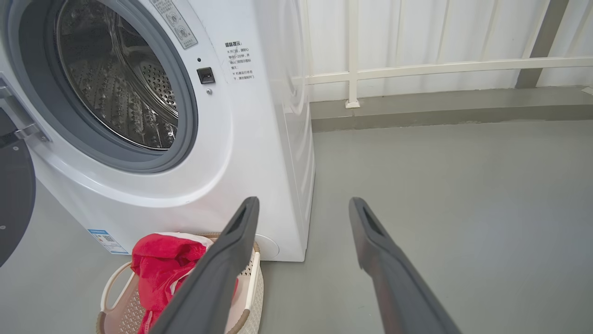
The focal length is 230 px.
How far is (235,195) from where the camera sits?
0.440 m

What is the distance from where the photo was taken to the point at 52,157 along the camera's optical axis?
1.516ft

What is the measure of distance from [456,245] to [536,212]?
0.832ft

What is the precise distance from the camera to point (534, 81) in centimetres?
108.6

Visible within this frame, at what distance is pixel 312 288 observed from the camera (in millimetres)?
506

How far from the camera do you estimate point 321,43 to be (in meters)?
1.062

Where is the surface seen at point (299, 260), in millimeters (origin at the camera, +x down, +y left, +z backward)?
(223, -12, -537)

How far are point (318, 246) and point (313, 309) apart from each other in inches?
6.04

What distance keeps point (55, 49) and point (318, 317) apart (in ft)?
2.325

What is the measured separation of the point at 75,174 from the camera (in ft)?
1.581

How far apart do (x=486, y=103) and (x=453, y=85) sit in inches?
8.27

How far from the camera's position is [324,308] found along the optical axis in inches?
18.35

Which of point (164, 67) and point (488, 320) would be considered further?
point (488, 320)

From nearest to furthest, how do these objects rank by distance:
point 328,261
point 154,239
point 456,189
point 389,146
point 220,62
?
1. point 220,62
2. point 154,239
3. point 328,261
4. point 456,189
5. point 389,146

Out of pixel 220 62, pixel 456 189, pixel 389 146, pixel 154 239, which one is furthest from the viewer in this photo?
pixel 389 146

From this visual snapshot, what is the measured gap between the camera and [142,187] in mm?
490

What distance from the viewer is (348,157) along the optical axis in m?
0.903

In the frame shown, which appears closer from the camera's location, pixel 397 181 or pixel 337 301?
pixel 337 301

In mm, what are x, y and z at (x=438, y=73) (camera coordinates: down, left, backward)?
(-435, -689, -1076)

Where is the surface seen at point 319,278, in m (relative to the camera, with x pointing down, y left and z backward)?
(0.258, -0.057, -0.522)

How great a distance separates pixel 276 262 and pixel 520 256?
0.555 m

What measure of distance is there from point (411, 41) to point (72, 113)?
1.227 metres
